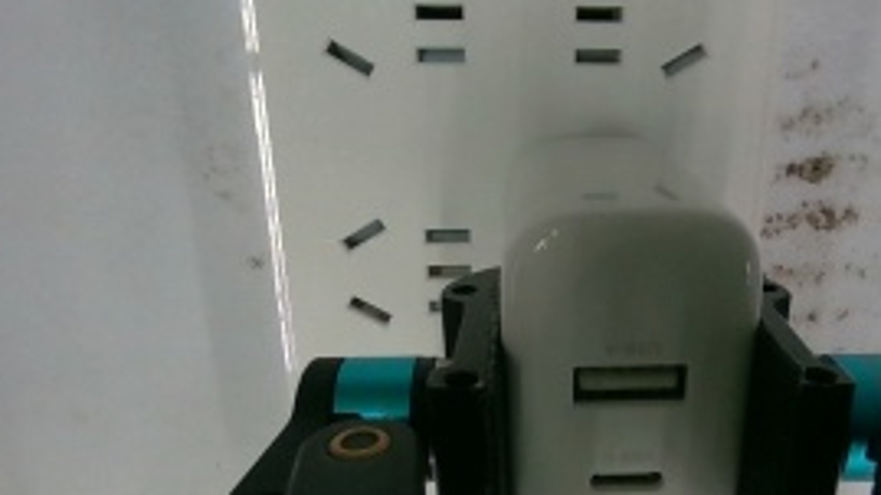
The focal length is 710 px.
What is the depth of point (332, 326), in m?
0.13
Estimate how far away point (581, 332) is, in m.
0.09
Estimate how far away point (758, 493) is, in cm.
9.2
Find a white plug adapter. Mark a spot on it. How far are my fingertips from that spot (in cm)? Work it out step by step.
Where the fingertips would meet: at (595, 372), depth ≈ 11.2 cm
White plug adapter: at (630, 270), depth ≈ 8.5 cm
Ahead = object depth − fingertip depth = 8.5 − 11.2 = -2.7 cm
Right of the fingertips ≈ 0.2 cm
Down from the fingertips ≈ -1.4 cm
Total distance = √(ahead² + right² + down²) = √((-2.7)² + 0.2² + (-1.4)²) = 3.0 cm
